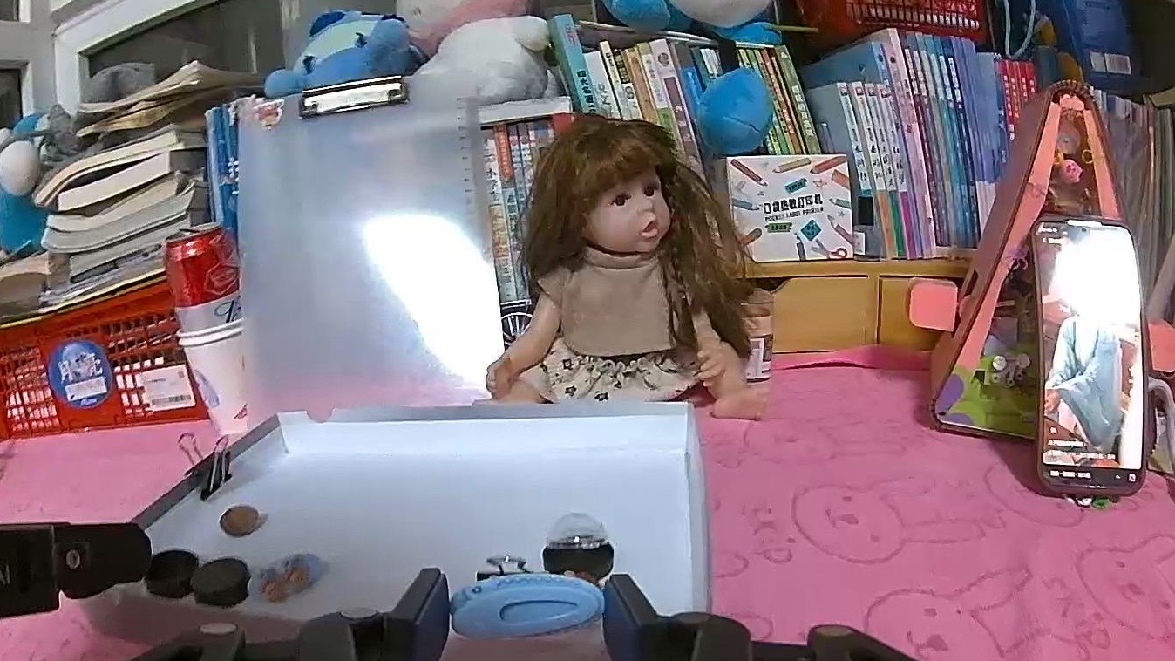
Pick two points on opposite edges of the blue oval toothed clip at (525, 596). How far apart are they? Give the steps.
Real span ≈ 1.5 cm
Edge pixels: (524, 574), (529, 636)
Span in pixels = √((529 − 524)² + (636 − 574)²) = 62 px
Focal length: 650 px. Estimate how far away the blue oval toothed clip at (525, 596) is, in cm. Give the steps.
Distance = focal length × real span / span in pixels = 650 × 1.5 / 62 = 15.7 cm
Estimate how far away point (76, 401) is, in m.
0.61
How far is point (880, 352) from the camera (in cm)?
52.6
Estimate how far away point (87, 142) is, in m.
0.58
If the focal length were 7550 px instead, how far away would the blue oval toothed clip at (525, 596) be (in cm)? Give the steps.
Distance = focal length × real span / span in pixels = 7550 × 1.5 / 62 = 182.7 cm
